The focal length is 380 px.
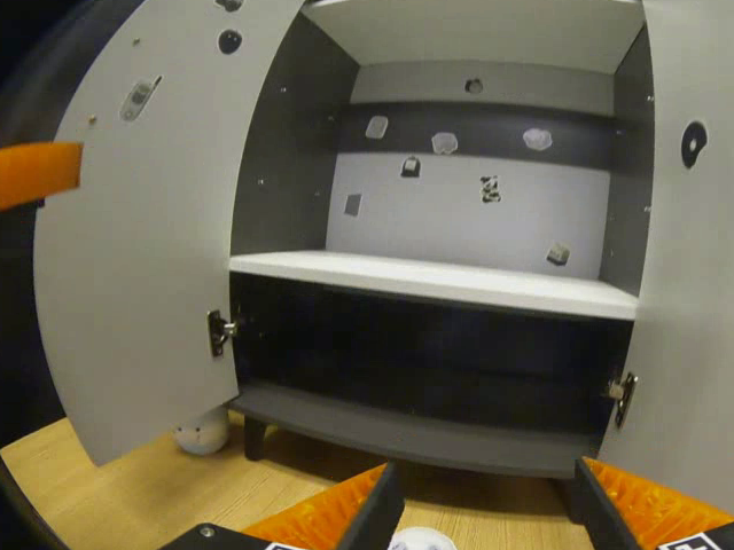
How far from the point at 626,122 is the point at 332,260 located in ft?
1.508

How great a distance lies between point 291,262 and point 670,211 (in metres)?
0.405

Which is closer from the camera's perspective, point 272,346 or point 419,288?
point 419,288

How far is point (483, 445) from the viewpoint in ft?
1.142

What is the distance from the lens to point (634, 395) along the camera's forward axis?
0.249 m

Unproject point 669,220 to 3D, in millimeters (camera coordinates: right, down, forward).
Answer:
(253, -60, 232)

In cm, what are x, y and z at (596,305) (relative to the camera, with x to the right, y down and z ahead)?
(20.2, 3.0, 27.7)

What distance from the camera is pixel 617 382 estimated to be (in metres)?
0.291

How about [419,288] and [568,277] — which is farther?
[568,277]

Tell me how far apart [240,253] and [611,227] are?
0.513 m

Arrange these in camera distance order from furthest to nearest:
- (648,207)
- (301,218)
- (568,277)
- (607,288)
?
(301,218) → (568,277) → (607,288) → (648,207)

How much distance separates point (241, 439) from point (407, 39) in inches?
30.85

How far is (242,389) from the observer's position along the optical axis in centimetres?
48.0

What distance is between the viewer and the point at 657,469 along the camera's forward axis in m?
0.175

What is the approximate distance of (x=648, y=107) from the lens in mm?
284

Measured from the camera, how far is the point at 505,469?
30.5 centimetres

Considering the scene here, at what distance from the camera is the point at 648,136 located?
0.938 ft

